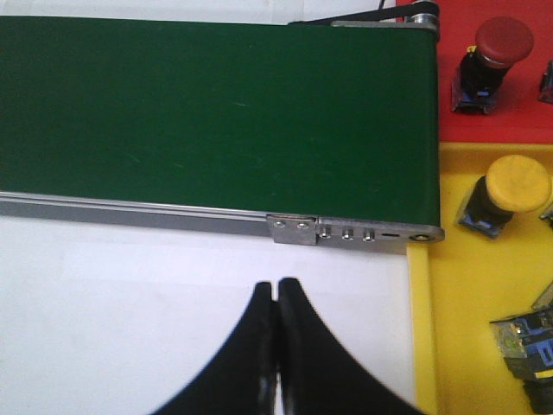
* **d(the spot at (481, 290), the spot at (111, 85)) (cm):** 31.2
* **distance from camera to the spot at (26, 210) (cm):** 33.6
* **direct distance the spot at (26, 210)–the spot at (275, 303) (cm):** 30.7
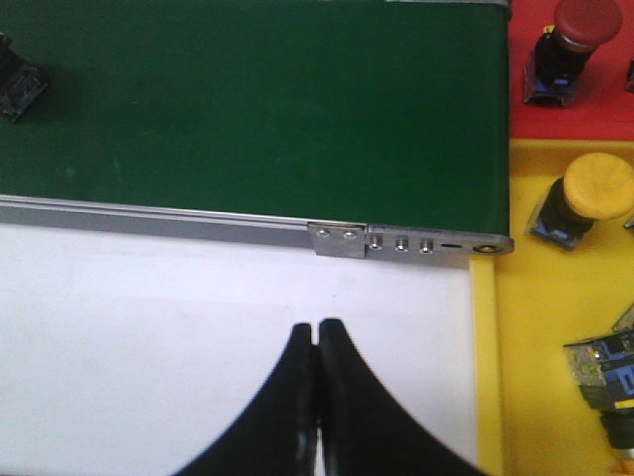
* **d(the spot at (322, 92), the spot at (574, 366)) (cm):** 22.6
* **distance from camera to the spot at (322, 92) (cm):** 29.6
* **direct distance the spot at (232, 197)–the spot at (504, 357) (cm):** 19.7
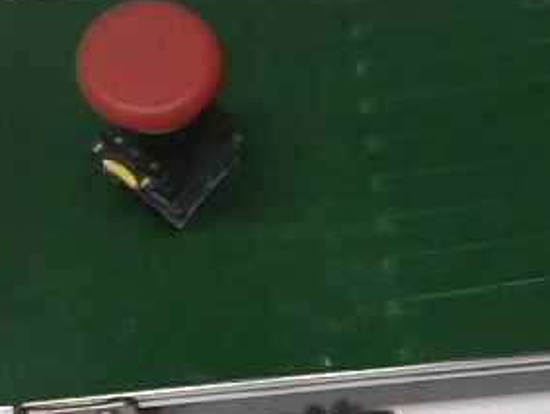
* **d(the spot at (471, 165), the spot at (459, 278)) (cm):** 4.2
* **distance from camera to the spot at (506, 157) (cm):** 33.1
* **direct distance the spot at (511, 381)–the spot at (73, 280) (cm):** 17.5
